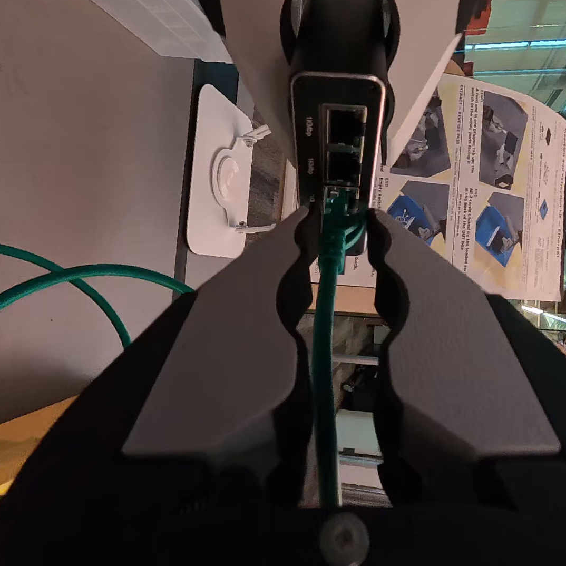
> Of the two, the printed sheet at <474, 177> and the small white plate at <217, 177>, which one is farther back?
the small white plate
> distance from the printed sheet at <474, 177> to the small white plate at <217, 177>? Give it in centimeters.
34.7 centimeters
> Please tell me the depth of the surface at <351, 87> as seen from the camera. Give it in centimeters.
11.3 centimeters
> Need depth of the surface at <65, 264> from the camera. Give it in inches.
15.6 inches
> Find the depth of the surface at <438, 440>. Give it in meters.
0.066 meters
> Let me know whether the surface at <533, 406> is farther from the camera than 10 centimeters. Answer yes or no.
no
